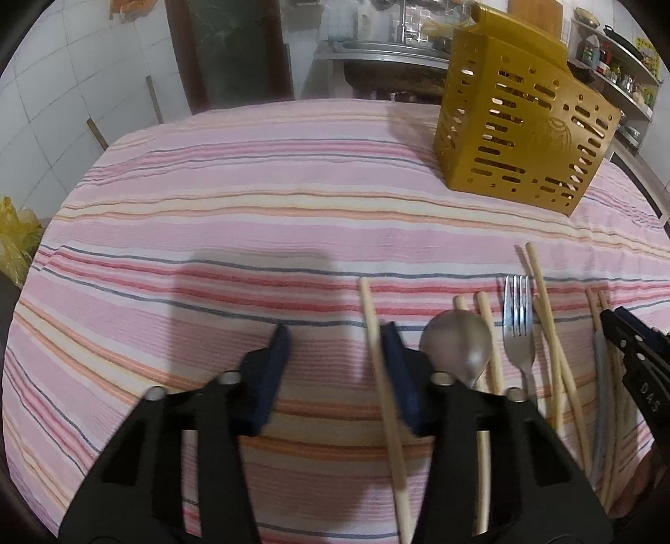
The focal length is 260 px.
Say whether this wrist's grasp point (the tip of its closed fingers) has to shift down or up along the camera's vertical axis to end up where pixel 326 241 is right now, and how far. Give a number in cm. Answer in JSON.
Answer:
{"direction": "up", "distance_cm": 5.0}

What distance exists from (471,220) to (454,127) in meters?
0.077

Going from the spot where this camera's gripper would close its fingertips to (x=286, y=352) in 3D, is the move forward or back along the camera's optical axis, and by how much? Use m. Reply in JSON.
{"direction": "back", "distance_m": 0.026}

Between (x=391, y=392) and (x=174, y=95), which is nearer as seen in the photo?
(x=391, y=392)

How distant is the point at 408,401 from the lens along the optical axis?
0.070 m

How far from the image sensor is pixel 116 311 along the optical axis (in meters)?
0.125

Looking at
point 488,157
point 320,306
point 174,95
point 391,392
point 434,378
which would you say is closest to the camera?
point 434,378

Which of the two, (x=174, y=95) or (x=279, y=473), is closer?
(x=279, y=473)

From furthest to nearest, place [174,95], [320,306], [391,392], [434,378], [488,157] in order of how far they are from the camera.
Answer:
1. [174,95]
2. [488,157]
3. [320,306]
4. [391,392]
5. [434,378]

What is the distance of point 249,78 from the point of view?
1.113 metres

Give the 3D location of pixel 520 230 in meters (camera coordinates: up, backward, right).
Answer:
(0.028, -0.160, 0.142)

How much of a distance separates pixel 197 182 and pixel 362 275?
0.539 feet

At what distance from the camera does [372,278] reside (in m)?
0.140

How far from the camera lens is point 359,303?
0.132m

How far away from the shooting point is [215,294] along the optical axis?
13.5 cm

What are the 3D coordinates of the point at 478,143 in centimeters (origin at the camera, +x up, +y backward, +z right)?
(9.0, -15.1, 10.4)

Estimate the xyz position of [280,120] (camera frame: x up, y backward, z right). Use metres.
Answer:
(0.166, -0.255, -0.061)

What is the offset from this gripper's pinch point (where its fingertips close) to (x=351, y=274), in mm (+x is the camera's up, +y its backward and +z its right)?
(31, -12, 9)

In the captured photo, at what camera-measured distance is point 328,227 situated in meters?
0.162

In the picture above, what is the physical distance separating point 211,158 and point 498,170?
25.5cm

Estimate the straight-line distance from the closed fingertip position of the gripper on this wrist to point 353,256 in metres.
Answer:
0.046

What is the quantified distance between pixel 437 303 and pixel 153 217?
0.712 feet

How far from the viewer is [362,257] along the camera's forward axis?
14.8cm

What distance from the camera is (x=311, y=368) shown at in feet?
0.373

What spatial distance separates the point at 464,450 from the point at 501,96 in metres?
0.189

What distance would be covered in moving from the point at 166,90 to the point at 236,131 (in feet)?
5.027

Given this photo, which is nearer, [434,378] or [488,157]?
[434,378]
